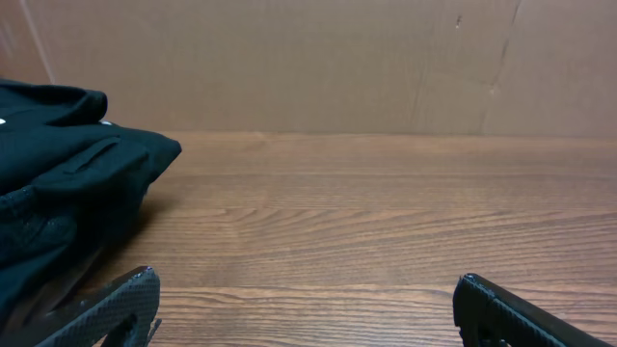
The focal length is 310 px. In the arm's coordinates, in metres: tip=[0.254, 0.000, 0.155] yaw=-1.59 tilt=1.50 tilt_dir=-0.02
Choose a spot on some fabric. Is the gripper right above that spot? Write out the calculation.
Fabric: at (82, 165)
Going straight down, the gripper lands: below the picture
Offset right in the picture ≈ -0.170 m
Offset up in the picture ≈ 0.140 m
Picture right, in the arm's axes = (cos(yaw), sin(yaw)) = (cos(-1.59), sin(-1.59)) = (-0.019, -1.000)
Picture up, in the arm's axes = (-sin(yaw), cos(yaw)) = (1.000, -0.019)
Move = offset right × picture right + offset up × picture up = -0.170 × (-0.019, -1.000) + 0.140 × (1.000, -0.019) = (0.143, 0.167) m
Goal = tip + move = (0.254, 0.000) + (0.143, 0.167) = (0.397, 0.167) m
Distance to move = √(0.143² + 0.167²) = 0.220 m
Lined up (within 0.02 m)? 0.220 ≥ 0.02, so no
